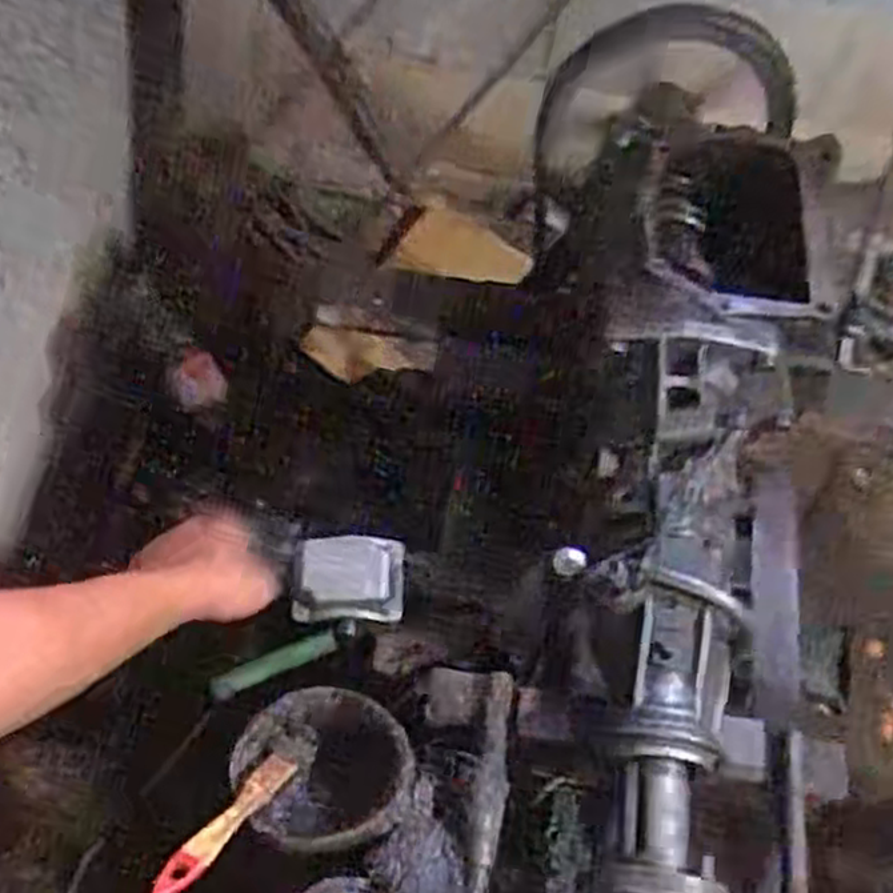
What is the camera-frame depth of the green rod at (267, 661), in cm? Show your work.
Edge pixels: (209, 693), (340, 634)
Physical size across the view ≈ 11.8 cm
Size in the image = √((340 - 209)² + (693 - 634)²) = 144 px
Focal length ≈ 970 px
Depth = focal length · physical size / size in the image = 970 · 11.8 / 144 = 79.5 cm
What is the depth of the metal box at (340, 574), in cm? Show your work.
Edge pixels: (289, 580), (405, 580)
Physical size across the view ≈ 9.5 cm
Size in the image = 405 - 289 = 116 px
Depth = focal length · physical size / size in the image = 970 · 9.5 / 116 = 79.4 cm
